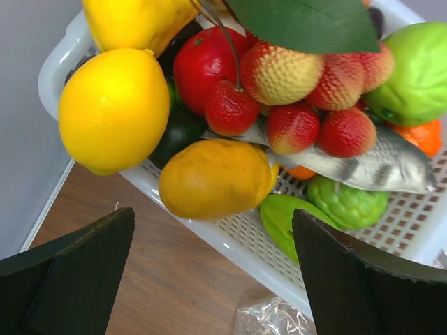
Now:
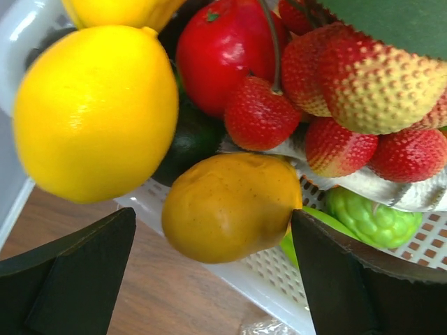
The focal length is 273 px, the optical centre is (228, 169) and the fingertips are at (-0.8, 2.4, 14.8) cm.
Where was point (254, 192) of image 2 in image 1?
[225, 163]
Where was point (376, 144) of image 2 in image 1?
[316, 126]
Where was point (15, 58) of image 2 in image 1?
[59, 77]
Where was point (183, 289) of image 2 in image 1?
[184, 272]
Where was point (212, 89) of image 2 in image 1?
[198, 93]
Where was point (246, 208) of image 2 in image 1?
[219, 174]
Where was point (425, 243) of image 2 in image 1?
[392, 225]
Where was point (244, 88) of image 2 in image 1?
[215, 88]
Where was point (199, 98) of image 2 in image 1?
[189, 102]
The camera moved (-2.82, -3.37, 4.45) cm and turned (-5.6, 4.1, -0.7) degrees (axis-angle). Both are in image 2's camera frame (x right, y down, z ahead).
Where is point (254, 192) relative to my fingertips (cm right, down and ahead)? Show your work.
Same point in image 1: (225, 163)
Lens distortion: small
With the camera's turn undone = (225, 163) rotated by (5.6, -4.1, 0.7) degrees = (206, 136)
Shift in y = 136 - 192 = -56 px
Pixels from centre = 136 - 169 = -33 px
Depth = (focal length * move down - pixels from centre * move ahead) / shift = (273 * (-3.37) - (-33) * 4.45) / (-56) = (-920.01 - (-146.85)) / (-56) = -773.16 / (-56) = 13.8 cm
Right of the camera = (x - centre x) * depth / focal length = (254 - 228) * 13.8 / 273 = 1.3 cm
Down from the camera = (y - centre y) * depth / focal length = (192 - 169) * 13.8 / 273 = 1.2 cm
Offset = (right, down, depth) - fingertips = (1.3, 1.2, 13.8) - (-0.8, 2.4, 14.8) = (2.1, -1.2, -1.0) cm
If I closed now, would that point be between the fingertips? maybe
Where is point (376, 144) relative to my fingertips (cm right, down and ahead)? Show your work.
Same point in image 1: (316, 126)
Lens distortion: small
With the camera's turn undone = (316, 126) rotated by (5.6, -4.1, 0.7) degrees = (297, 100)
Shift in x = 297 - 376 = -79 px
Pixels from centre = 297 - 228 = 69 px
Depth = (focal length * move right - pixels from centre * move ahead) / shift = (273 * (-2.82) - 69 * 4.45) / (-79) = (-769.86 - 307.05) / (-79) = -1076.91 / (-79) = 13.6 cm
Right of the camera = (x - centre x) * depth / focal length = (376 - 228) * 13.6 / 273 = 7.4 cm
Down from the camera = (y - centre y) * depth / focal length = (144 - 169) * 13.6 / 273 = -1.2 cm
Offset = (right, down, depth) - fingertips = (7.4, -1.2, 13.6) - (-0.8, 2.4, 14.8) = (8.2, -3.6, -1.2) cm
If I closed now, would that point be between the fingertips? no
